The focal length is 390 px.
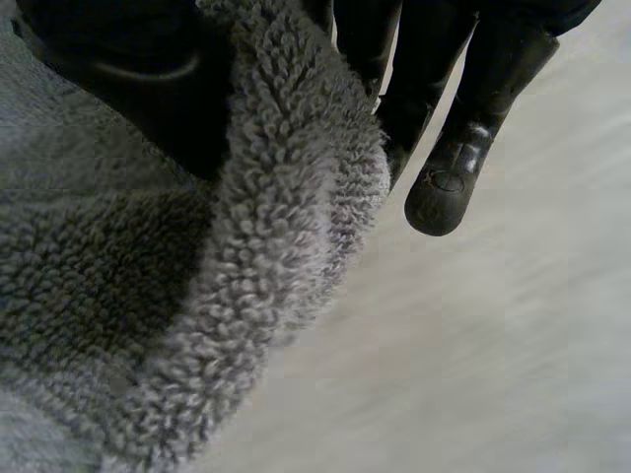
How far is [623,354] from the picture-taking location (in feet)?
1.556

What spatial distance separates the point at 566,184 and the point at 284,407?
48.7 cm

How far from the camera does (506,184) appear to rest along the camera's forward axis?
54.7cm

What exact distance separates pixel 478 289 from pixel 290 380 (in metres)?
0.279

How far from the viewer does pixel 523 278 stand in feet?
1.689

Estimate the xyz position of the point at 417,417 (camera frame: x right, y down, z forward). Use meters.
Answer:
(0.132, 0.230, 0.483)

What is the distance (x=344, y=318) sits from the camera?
0.527 meters

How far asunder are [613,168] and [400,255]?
0.312 meters

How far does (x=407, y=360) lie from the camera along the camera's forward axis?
50.4 centimetres

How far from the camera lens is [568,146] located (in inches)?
21.08

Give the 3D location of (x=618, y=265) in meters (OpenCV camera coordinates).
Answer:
(0.401, 0.042, 0.502)

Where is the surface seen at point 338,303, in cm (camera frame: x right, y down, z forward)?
(3.6, 9.6, 53.4)

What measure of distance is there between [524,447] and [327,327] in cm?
27.4

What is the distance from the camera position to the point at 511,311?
19.88 inches

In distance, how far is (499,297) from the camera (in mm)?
512

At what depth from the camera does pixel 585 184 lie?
0.529 m

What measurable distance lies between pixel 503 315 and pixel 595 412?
146mm

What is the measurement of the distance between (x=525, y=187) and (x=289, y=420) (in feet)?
1.481
